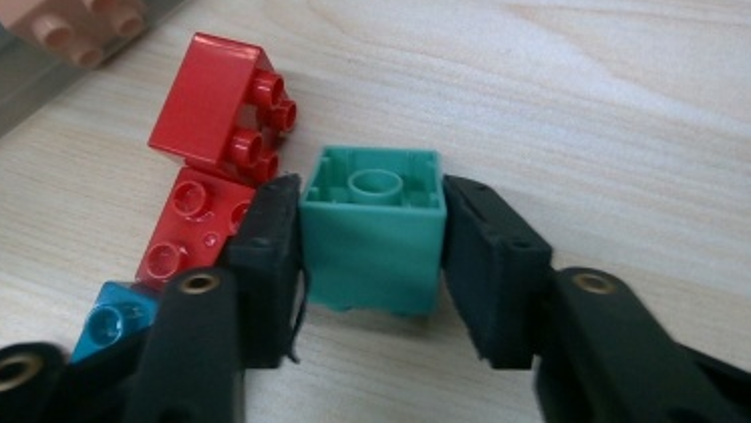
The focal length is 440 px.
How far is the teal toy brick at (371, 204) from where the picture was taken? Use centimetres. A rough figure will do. 9 cm.
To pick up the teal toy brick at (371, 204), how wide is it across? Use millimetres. 28 mm.
